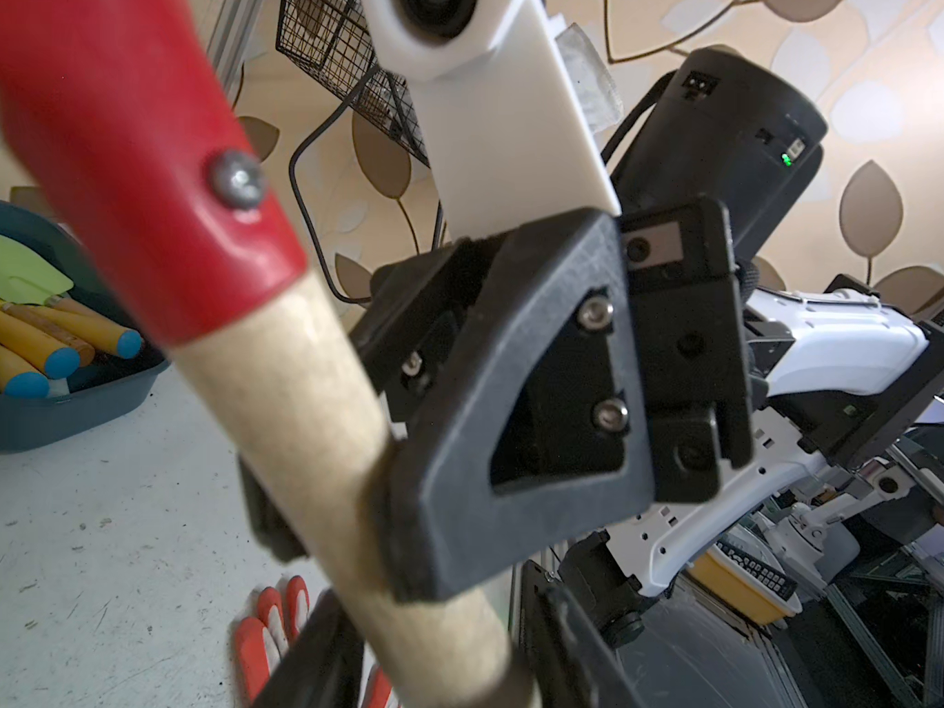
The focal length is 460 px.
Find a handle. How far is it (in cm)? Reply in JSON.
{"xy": [23, 313], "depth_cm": 39.8}
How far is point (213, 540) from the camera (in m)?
0.395
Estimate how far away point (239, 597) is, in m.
0.373
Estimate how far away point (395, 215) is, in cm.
73.0
